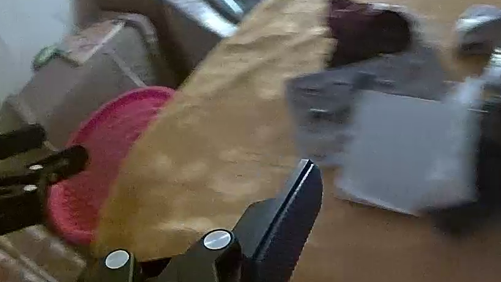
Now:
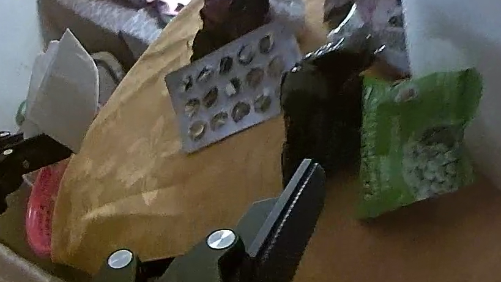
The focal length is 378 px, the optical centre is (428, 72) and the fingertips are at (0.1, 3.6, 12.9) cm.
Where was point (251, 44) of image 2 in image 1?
[396, 68]
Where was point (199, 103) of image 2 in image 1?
[326, 118]
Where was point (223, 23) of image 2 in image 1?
[357, 37]
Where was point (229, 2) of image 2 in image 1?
[368, 17]
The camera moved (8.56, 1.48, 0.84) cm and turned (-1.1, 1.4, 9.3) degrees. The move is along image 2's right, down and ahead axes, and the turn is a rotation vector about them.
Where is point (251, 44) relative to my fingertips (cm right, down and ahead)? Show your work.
In image 1: (396, 68)
Lens distortion: too large to triangulate
Depth by eye ≈ 21.3 cm
Right of the camera ≈ -10.8 cm
Down from the camera ≈ -1.7 cm
Offset = (right, down, depth) - fingertips = (-10.8, -1.7, 21.3) - (0.1, 3.6, 12.9) = (-10.9, -5.3, 8.4) cm
Between the fingers? no
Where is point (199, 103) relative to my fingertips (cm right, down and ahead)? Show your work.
In image 1: (326, 118)
Lens distortion: too large to triangulate
Depth by eye ≈ 20.1 cm
Right of the camera ≈ -14.1 cm
Down from the camera ≈ 1.9 cm
Offset = (right, down, depth) - fingertips = (-14.1, 1.9, 20.1) - (0.1, 3.6, 12.9) = (-14.2, -1.7, 7.2) cm
Between the fingers? no
